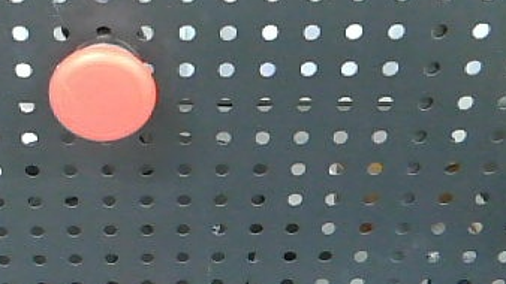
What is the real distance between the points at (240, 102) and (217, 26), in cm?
3.4
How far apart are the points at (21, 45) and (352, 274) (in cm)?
18.2
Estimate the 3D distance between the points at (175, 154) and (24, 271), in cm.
9.0
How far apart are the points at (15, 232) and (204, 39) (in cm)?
12.1
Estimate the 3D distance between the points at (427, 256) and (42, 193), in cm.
17.3
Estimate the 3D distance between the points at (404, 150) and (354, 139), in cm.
2.3
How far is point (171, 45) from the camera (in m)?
0.281
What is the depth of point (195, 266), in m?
0.329
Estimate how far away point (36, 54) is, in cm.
28.2
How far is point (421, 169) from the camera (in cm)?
30.9
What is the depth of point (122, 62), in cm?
26.0
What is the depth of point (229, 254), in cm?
32.7
